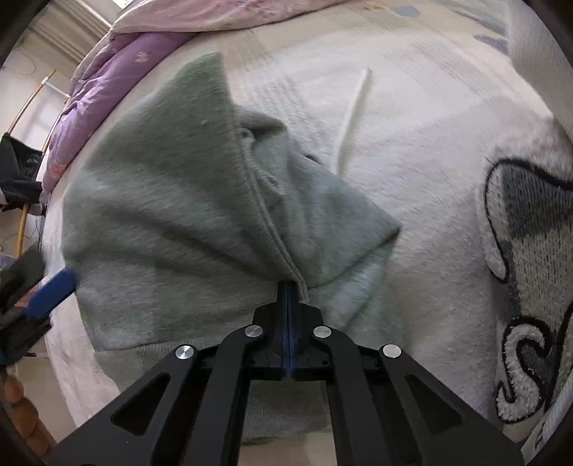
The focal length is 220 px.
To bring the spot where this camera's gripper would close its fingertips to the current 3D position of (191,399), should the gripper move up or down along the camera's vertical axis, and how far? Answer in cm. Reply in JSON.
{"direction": "down", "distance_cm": 1.8}

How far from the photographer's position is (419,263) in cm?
12.1

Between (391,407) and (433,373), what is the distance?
0.308 feet

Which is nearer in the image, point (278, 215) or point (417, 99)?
point (278, 215)

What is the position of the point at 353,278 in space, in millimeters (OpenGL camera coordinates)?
(38, -26, -121)

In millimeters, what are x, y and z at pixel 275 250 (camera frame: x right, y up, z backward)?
(-5, -9, -109)

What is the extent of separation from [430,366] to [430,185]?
0.406ft

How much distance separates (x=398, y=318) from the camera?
0.385 ft

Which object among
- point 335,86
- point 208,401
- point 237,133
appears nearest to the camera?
point 208,401

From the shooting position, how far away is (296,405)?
4.74 inches

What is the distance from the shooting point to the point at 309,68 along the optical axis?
0.615ft

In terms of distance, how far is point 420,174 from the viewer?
5.17 inches

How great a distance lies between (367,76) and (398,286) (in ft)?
0.62

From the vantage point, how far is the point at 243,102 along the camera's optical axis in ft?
0.66

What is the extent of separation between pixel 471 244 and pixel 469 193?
0.04 m

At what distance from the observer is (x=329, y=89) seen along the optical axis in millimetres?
172

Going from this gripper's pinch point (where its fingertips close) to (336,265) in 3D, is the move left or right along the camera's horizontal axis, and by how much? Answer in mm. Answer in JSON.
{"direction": "right", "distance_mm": 26}

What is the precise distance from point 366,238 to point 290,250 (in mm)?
45

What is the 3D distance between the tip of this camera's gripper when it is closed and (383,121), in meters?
0.15

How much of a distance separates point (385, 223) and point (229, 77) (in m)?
0.26

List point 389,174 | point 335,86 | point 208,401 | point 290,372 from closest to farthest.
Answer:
point 208,401
point 290,372
point 389,174
point 335,86

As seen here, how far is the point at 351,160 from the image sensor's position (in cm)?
15.0

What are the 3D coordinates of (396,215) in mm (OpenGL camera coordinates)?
(72, 12, -132)

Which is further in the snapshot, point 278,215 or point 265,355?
point 278,215

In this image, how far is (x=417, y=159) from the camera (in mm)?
134

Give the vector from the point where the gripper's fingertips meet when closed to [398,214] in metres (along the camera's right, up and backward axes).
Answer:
(0.072, 0.049, -0.002)

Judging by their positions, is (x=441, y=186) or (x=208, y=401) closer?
(x=208, y=401)
